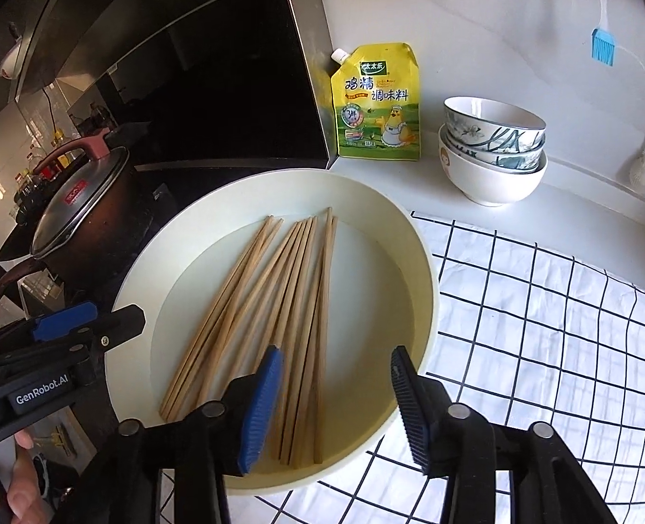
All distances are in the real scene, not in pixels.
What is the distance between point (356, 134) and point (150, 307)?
13.78 inches

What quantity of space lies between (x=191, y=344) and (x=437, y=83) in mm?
421

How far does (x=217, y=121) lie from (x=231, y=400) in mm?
467

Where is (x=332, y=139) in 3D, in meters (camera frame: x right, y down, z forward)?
(0.014, -0.182, 0.407)

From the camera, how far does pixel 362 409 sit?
188mm

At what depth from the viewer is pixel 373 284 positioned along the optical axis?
0.818 feet

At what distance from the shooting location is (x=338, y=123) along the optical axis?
1.310ft

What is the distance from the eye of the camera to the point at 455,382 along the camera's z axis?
203mm

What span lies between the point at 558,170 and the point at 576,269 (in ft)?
0.59

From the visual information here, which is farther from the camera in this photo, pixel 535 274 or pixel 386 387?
pixel 535 274

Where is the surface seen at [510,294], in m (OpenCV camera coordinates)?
(0.178, 0.028, 0.234)

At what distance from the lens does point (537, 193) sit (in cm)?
31.5

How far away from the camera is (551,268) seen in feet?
0.74

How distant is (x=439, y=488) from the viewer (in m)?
0.15

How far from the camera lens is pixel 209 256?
1.038 ft

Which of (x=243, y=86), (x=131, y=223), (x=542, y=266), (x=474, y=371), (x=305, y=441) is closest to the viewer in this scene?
(x=305, y=441)

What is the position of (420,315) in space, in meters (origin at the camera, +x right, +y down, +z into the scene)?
(0.071, 0.038, 0.200)

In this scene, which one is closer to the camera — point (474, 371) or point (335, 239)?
point (474, 371)

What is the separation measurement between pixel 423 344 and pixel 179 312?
0.24m

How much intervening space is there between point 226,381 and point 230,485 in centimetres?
9.9

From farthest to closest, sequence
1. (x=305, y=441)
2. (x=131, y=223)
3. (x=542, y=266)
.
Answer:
(x=131, y=223) → (x=542, y=266) → (x=305, y=441)

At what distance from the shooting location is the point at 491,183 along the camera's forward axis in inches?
10.12

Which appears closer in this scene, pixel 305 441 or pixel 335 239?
pixel 305 441
